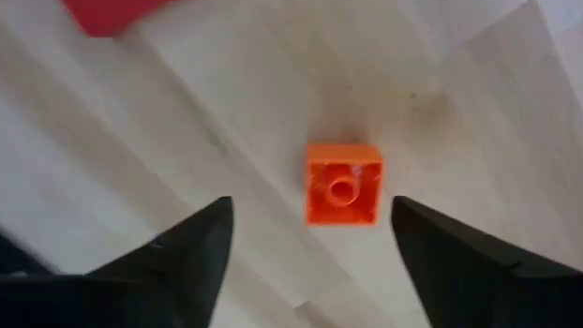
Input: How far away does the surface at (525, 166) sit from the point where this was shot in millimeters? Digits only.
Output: 150
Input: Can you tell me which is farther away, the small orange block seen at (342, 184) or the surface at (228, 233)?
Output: small orange block seen at (342, 184)
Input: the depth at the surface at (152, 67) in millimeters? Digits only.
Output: 138
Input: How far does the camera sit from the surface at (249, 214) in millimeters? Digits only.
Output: 168
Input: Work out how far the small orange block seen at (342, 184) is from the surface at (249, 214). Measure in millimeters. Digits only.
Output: 59
